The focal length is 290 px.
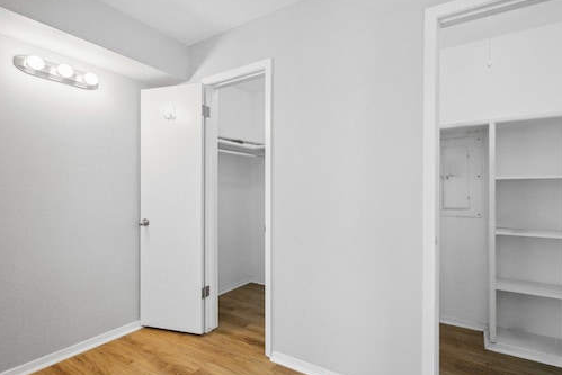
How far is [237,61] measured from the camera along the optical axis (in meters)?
2.41

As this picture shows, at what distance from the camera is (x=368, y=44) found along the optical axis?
174 centimetres

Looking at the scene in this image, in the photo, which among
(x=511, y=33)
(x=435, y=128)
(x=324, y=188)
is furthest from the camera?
(x=511, y=33)

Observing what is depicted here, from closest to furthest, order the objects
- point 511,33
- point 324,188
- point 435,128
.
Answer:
point 435,128 < point 324,188 < point 511,33

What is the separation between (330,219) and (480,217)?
163 cm

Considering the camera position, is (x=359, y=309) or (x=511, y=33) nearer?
(x=359, y=309)

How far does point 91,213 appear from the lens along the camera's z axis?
2.44 m

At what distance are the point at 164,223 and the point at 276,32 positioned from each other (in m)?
1.83

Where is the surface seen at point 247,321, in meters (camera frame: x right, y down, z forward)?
(-0.31, 1.29, 2.77)

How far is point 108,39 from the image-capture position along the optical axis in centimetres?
225

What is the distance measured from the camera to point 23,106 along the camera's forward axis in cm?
211

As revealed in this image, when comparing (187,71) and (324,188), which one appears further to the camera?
(187,71)

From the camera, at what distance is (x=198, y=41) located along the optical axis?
2.72 m

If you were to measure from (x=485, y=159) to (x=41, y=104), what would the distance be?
355 centimetres

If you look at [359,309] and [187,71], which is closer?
[359,309]

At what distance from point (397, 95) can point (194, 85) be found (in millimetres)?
1729

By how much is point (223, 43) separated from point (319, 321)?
2.32m

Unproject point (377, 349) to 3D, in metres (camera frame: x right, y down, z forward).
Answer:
(0.58, 0.96, 1.64)

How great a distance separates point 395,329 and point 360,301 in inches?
9.6

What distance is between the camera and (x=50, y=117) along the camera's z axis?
2.24 metres

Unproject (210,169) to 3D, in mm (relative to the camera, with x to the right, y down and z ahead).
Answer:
(-599, -152, 2581)

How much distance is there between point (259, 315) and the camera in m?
2.90

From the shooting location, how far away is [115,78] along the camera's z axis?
2.63 m
